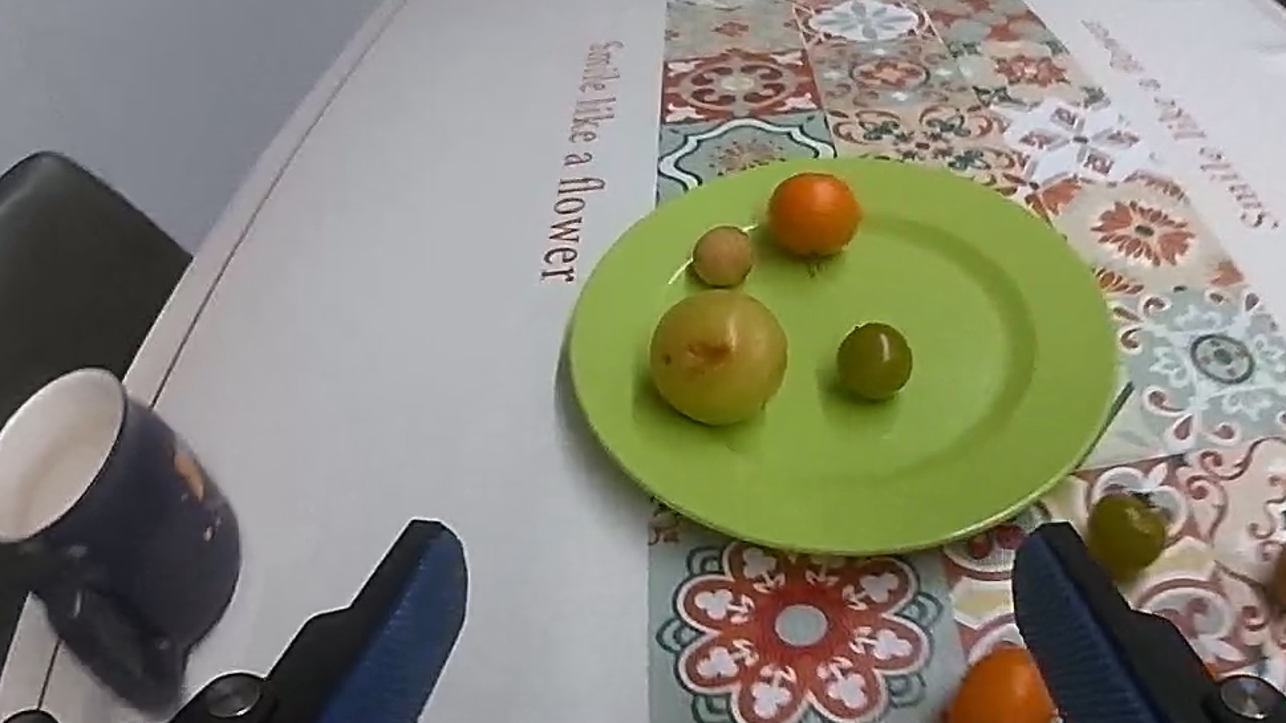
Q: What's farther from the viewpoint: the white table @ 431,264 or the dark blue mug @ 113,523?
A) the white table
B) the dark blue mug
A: A
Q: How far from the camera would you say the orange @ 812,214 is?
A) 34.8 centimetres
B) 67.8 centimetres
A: A
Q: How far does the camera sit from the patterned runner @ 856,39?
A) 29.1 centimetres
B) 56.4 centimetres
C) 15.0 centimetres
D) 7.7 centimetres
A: B
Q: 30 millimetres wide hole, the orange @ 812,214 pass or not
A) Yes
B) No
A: B
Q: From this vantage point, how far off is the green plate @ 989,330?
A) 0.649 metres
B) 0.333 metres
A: B
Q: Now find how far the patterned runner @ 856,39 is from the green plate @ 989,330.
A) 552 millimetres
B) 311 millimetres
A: B
